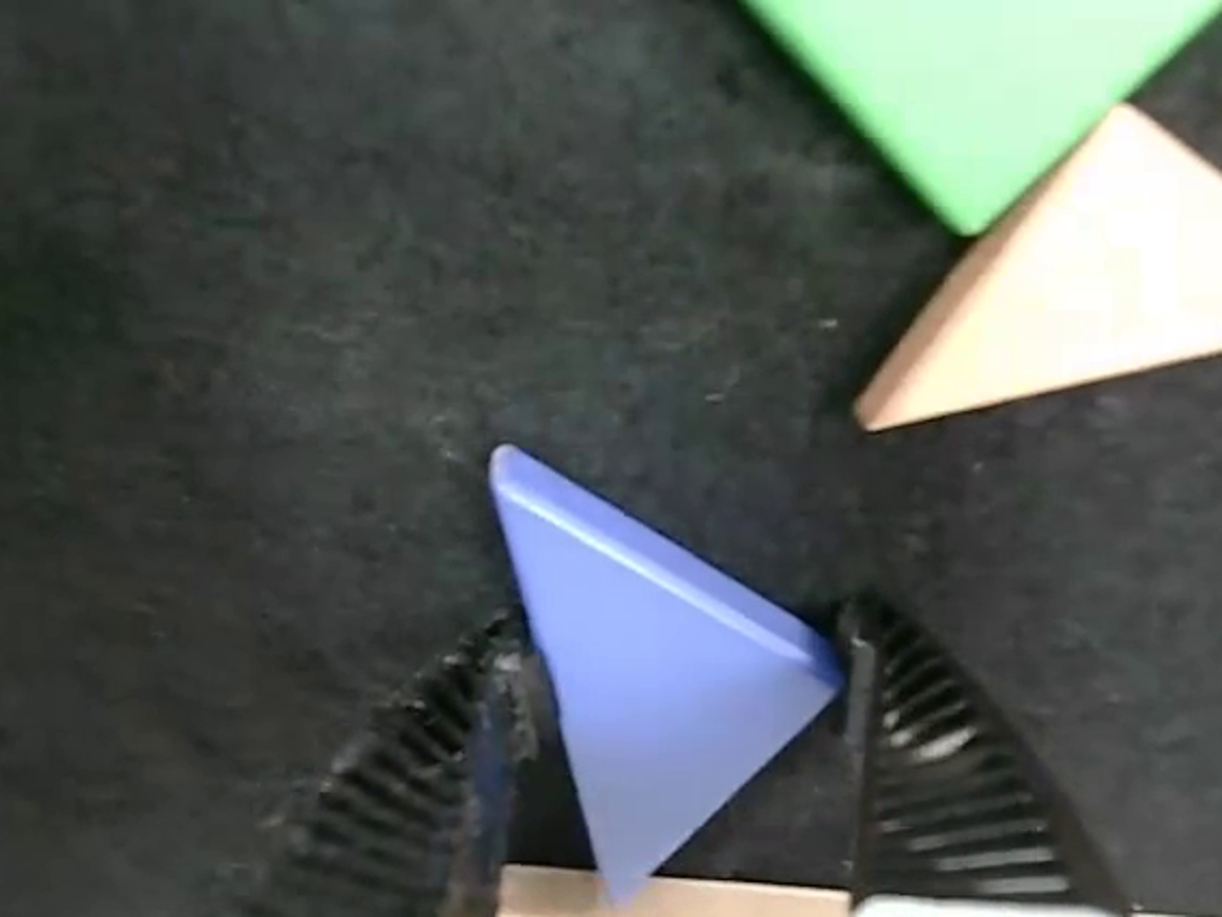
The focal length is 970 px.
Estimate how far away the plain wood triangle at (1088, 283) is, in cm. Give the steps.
True size ≈ 2.3 cm
Edges: (1061, 162), (1109, 378)
Apparent size = √((1109 − 1061)² + (378 − 162)²) = 221 px
Distance from the camera = focal length × true size ÷ apparent size = 970 × 2.3 ÷ 221 = 10.1 cm
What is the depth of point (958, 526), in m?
0.12
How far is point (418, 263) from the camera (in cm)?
10.7
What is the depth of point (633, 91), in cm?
9.8
